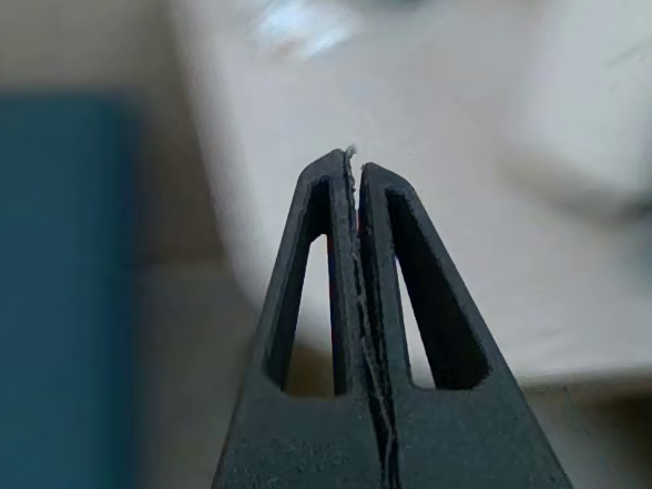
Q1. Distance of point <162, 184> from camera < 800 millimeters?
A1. Nope.

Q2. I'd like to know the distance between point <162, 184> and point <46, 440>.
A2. 1098 millimeters.

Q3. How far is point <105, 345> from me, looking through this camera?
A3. 866 millimeters.

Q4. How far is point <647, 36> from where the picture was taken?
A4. 549 millimeters.

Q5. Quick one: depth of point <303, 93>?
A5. 809 millimeters.

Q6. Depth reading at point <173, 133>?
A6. 1689 millimeters.

